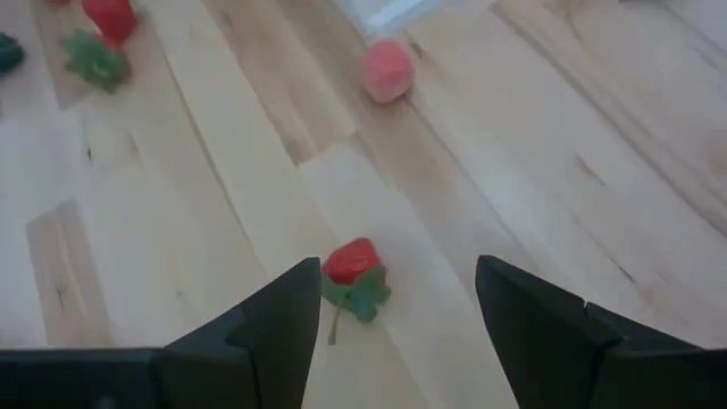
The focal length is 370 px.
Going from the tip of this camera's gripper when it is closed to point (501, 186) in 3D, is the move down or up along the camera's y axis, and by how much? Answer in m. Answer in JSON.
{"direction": "up", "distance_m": 0.029}

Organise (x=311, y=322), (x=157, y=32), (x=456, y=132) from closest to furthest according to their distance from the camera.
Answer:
(x=311, y=322)
(x=456, y=132)
(x=157, y=32)

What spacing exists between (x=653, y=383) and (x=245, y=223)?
0.650 ft

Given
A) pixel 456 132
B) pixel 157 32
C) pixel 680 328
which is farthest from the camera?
pixel 157 32

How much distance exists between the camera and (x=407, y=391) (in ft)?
0.562

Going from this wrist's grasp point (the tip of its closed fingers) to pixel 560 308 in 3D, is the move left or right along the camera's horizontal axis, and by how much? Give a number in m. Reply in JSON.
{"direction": "right", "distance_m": 0.027}

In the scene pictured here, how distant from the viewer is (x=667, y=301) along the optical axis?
0.163m

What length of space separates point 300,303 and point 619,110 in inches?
7.89

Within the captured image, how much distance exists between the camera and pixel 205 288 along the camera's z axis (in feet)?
0.676

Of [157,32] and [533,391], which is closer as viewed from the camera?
[533,391]

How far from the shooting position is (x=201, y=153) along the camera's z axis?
23.5 centimetres

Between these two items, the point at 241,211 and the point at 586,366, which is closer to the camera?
the point at 586,366

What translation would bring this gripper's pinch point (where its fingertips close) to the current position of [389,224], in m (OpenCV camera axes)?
(0.002, -0.009, 0.089)

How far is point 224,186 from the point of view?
0.737ft

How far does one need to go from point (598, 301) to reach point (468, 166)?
89 millimetres

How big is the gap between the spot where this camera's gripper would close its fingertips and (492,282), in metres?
0.027

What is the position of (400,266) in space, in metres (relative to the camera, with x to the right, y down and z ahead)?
(0.018, 0.031, 0.190)

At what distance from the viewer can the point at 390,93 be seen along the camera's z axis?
21.2 cm

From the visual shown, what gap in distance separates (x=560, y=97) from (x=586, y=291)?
0.105 metres

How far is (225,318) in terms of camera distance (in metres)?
0.068

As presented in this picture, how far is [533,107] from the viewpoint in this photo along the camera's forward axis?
0.669 feet

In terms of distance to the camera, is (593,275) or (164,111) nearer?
(593,275)

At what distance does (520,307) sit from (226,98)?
0.229 metres

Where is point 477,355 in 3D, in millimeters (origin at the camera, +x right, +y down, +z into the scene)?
(52, 69, 171)

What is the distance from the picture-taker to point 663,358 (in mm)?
47

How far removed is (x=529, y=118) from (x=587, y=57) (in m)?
0.051

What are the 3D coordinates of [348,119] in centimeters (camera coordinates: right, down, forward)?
(-1.1, -5.3, 22.3)
